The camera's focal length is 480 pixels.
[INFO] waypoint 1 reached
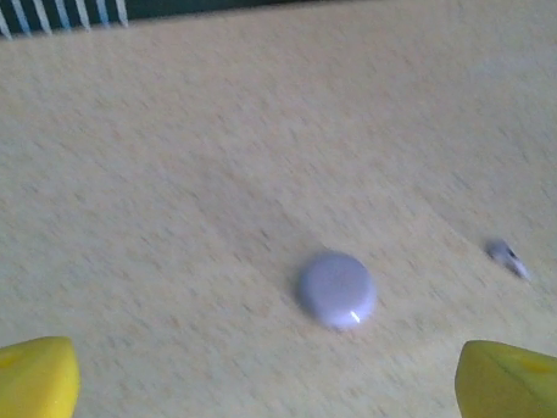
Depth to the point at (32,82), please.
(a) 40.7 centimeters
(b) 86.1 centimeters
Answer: a
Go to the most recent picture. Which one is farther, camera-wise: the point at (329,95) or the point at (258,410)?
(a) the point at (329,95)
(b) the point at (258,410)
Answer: a
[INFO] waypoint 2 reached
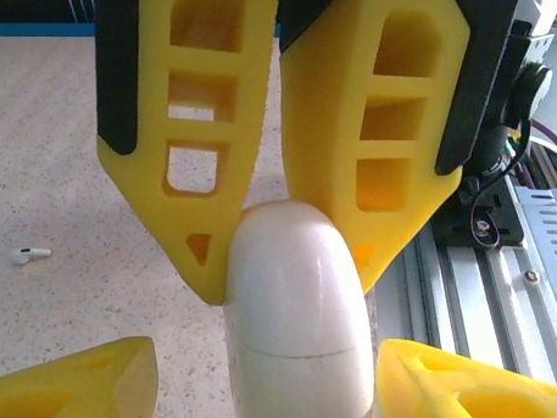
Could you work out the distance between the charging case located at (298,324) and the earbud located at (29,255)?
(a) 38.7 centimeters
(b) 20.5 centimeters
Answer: a
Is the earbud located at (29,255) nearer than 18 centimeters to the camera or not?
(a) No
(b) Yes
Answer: a
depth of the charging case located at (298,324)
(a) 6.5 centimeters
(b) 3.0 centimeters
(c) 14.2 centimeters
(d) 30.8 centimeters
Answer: a
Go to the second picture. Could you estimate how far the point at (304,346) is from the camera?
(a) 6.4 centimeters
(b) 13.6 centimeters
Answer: a
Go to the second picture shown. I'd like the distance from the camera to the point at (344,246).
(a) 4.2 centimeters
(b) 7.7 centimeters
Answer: b
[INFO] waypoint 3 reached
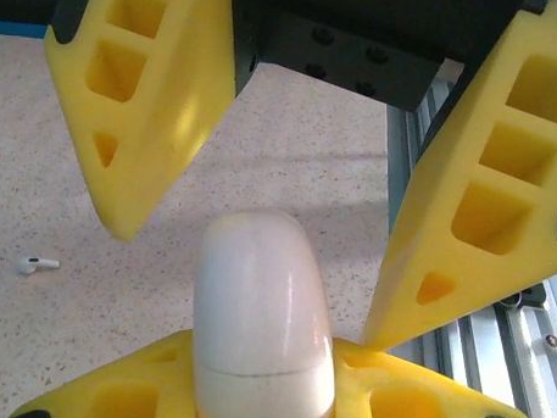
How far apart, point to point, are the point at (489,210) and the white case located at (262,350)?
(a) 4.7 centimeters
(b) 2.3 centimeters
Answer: a
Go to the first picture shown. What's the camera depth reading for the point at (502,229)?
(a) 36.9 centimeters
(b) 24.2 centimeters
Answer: a
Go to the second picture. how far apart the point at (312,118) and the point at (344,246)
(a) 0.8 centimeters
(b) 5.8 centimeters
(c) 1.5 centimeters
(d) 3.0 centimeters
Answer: d
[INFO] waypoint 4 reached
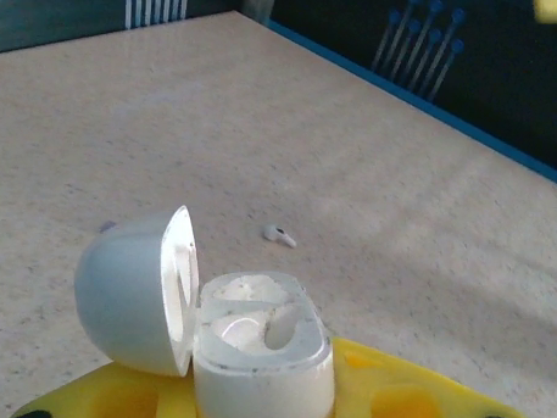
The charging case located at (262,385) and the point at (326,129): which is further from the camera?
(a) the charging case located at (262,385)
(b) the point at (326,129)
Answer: b
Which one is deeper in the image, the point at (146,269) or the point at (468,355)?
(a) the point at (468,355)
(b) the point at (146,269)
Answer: a
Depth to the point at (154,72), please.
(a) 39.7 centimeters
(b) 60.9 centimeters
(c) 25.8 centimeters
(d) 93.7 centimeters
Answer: b
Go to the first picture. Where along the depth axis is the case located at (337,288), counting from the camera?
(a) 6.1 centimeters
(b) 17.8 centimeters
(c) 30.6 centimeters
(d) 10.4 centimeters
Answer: c
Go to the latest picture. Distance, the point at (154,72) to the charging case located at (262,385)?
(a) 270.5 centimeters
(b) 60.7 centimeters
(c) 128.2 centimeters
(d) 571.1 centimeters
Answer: b
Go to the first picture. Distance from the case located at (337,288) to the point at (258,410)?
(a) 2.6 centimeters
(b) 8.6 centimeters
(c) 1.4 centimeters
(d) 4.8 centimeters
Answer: b
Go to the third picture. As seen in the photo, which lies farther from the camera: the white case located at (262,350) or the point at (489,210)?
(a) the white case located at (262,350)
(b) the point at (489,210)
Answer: b
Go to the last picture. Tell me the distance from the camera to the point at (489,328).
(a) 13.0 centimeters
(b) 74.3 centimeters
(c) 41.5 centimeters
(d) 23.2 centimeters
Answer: c
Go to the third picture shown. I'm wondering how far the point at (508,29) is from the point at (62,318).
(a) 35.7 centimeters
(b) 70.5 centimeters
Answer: a
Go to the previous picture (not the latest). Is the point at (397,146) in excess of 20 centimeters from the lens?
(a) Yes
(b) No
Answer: a
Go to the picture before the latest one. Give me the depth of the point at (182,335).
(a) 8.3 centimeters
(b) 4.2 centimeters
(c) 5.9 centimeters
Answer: a
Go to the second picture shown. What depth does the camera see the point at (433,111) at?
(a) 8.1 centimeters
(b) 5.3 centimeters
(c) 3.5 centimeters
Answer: a
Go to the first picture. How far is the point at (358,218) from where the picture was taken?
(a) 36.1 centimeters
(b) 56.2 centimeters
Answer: a
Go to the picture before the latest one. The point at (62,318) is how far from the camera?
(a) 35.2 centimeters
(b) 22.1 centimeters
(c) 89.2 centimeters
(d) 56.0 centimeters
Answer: a
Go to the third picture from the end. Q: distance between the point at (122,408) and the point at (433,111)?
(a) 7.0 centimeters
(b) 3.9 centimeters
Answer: a
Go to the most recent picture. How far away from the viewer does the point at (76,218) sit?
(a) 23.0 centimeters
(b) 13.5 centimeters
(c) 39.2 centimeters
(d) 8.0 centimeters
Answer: c
